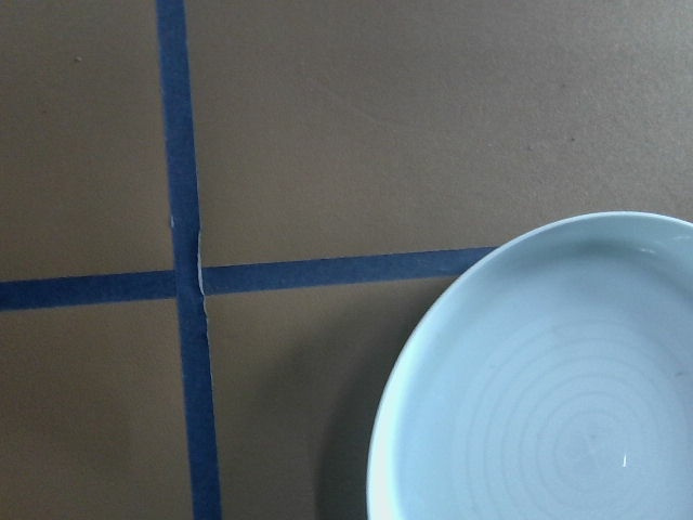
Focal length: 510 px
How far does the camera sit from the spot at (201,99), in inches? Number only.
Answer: 7.3
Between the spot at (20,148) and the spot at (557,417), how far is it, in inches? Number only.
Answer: 8.7
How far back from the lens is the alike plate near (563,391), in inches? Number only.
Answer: 7.9
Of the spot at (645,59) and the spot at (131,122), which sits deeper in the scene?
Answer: spot at (645,59)
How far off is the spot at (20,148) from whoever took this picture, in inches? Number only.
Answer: 6.9
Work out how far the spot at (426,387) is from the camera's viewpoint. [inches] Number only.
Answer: 7.4
